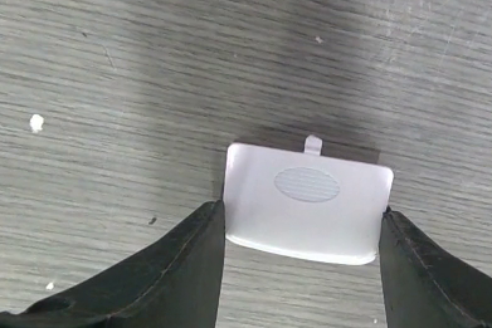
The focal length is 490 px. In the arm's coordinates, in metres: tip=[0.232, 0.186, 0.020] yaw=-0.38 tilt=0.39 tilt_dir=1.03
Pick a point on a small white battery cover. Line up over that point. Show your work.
Small white battery cover: at (307, 211)
Spot straight below the gripper: (302, 216)
Gap right in the image ≈ 0.000 m
Gap up in the image ≈ 0.008 m
Image right, in the arm's axes = (cos(yaw), sin(yaw)) = (cos(-0.38), sin(-0.38)) = (0.929, -0.371)
Image up, in the arm's axes = (-sin(yaw), cos(yaw)) = (0.371, 0.929)
Move = gap right × image right + gap up × image up = 0.000 × (0.929, -0.371) + 0.008 × (0.371, 0.929) = (0.003, 0.007) m
Goal = tip + move = (0.232, 0.186) + (0.003, 0.007) = (0.235, 0.193) m
Distance to move = √(0.003² + 0.007²) = 0.008 m
Lined up to begin with (within 0.02 m)? 0.008 < 0.02, so yes
